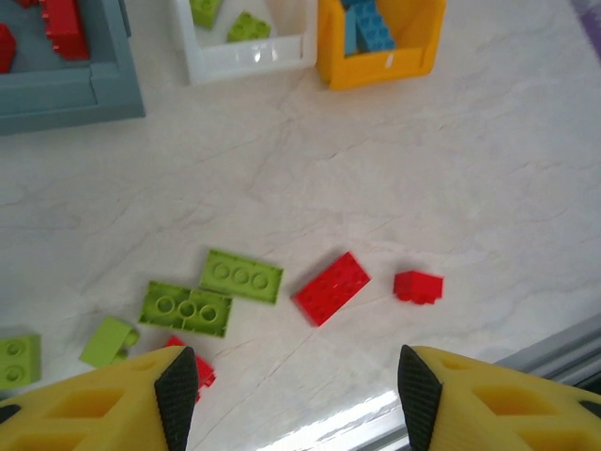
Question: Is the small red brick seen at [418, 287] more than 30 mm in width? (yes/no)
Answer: Yes

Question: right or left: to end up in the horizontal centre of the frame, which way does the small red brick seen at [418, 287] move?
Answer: left

